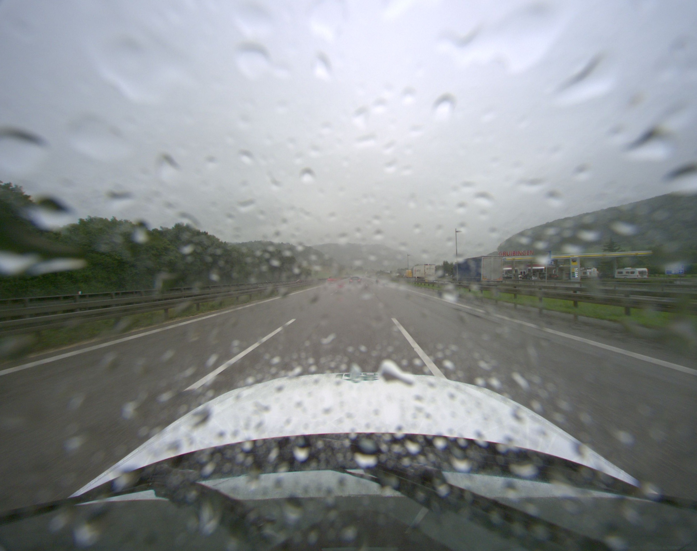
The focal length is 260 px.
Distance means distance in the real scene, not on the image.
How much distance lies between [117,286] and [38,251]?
8458mm

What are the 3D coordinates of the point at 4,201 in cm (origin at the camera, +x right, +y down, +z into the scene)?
(-2960, -602, 2211)

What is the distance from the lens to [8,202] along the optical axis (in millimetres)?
22275

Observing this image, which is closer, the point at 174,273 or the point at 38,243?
the point at 38,243

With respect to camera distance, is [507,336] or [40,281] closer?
[507,336]

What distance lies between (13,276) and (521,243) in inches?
1651

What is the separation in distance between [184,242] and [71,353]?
49552 millimetres

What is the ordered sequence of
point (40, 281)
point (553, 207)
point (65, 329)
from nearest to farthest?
point (65, 329), point (553, 207), point (40, 281)

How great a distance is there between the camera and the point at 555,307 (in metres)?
10.9

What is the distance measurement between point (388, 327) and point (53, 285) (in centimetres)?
3617

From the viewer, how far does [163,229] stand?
49.2 meters

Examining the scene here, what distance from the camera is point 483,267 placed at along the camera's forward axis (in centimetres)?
3135

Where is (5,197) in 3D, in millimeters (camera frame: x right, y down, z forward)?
(-30412, -6634, 22787)

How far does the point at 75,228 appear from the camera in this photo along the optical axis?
1403 inches

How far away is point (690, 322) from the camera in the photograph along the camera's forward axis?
681cm

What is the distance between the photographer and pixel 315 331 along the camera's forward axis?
23.3ft

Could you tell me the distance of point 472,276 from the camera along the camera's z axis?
1345 inches

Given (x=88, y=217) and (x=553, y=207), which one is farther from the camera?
(x=88, y=217)

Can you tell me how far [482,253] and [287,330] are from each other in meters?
30.4

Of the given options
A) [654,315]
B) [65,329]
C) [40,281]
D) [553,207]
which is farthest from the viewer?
[40,281]

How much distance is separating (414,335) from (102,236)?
42.2 meters

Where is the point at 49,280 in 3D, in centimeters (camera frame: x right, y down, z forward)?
(-2997, 67, 2567)

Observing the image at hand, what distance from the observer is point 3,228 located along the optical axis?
22.2 metres
